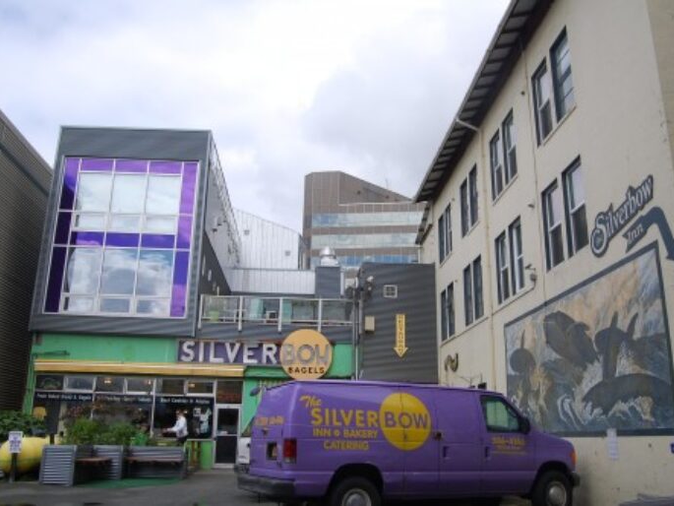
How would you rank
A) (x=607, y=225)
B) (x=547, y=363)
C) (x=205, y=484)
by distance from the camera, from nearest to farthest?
1. (x=607, y=225)
2. (x=547, y=363)
3. (x=205, y=484)

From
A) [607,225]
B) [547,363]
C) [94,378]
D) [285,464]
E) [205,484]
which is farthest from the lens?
[94,378]

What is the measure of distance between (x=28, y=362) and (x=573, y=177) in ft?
66.5

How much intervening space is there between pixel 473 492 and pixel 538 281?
5.83 metres

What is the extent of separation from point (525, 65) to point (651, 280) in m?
7.67

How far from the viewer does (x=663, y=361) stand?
9763 mm

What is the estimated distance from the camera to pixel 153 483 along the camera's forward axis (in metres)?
17.4

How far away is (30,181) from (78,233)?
268 centimetres

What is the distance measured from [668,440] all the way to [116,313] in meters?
20.1

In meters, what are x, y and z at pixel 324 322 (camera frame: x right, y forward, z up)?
(-0.49, 26.34, -2.66)

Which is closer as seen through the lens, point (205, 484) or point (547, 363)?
point (547, 363)

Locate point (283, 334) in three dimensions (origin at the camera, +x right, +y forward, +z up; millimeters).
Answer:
(-2011, 25969, -3072)

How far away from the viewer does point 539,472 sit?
11183mm

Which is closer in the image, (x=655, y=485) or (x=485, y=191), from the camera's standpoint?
(x=655, y=485)

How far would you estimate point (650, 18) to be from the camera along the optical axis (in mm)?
10468

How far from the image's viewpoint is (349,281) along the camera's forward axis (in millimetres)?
32068

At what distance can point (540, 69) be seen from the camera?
1545 centimetres

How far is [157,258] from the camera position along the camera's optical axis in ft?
84.8

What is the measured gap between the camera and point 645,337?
1026 cm

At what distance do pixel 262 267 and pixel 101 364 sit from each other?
917 inches

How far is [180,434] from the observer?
21929mm

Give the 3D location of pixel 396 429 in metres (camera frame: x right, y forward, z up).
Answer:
(0.90, 10.46, -2.69)

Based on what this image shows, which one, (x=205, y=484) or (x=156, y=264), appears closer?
(x=205, y=484)
